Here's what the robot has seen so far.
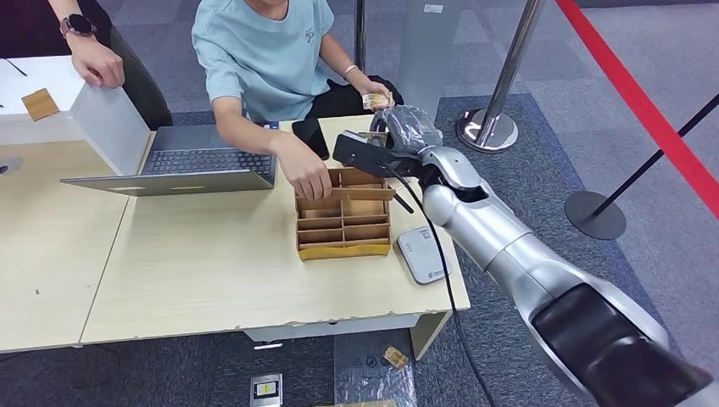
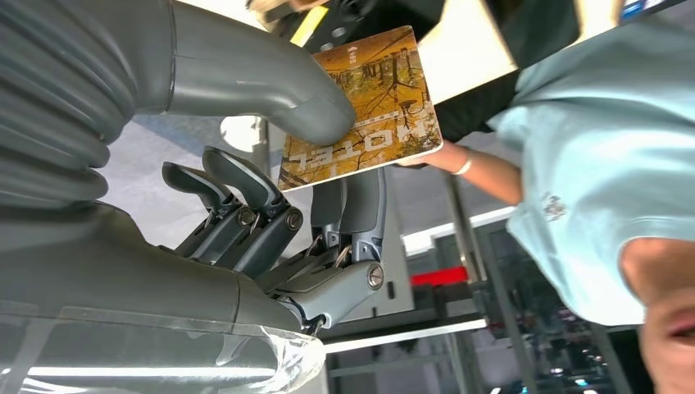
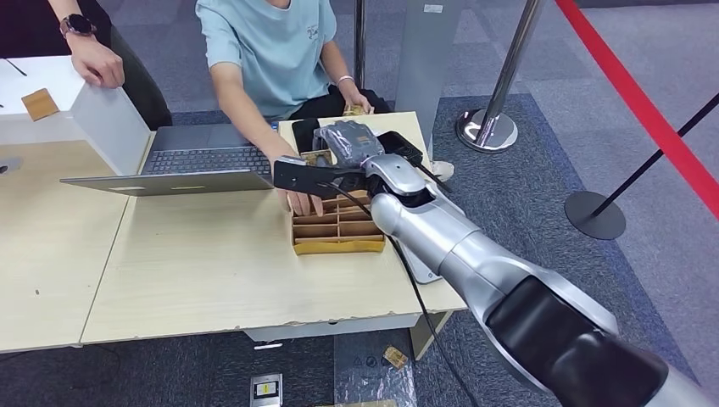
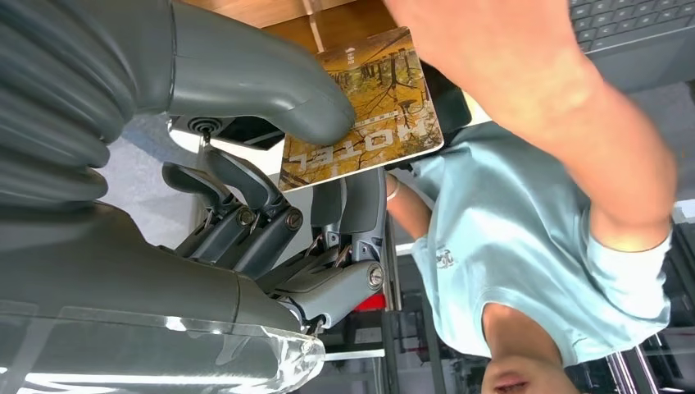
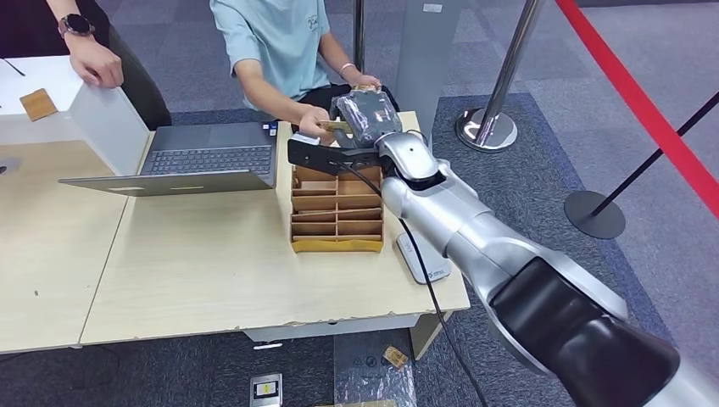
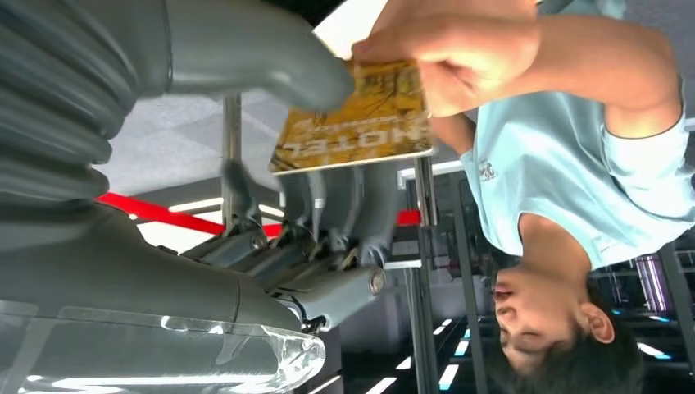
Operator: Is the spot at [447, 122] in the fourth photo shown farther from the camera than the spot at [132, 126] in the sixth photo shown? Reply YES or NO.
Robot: NO.
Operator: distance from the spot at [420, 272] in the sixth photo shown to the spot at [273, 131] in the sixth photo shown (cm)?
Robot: 193.8 centimetres.
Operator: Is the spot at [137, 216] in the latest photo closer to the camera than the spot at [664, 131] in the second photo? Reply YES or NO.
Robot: NO.
